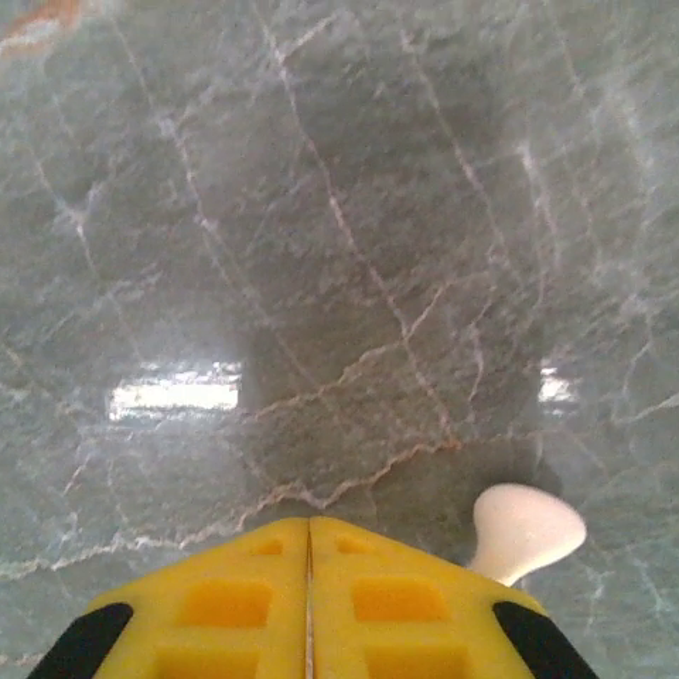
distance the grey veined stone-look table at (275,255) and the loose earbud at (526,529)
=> Close to 2.3in.
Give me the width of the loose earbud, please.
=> My estimate is 0.7in.
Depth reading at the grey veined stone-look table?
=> I'd say 3.3in.
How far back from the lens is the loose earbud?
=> Approximately 3.4in.
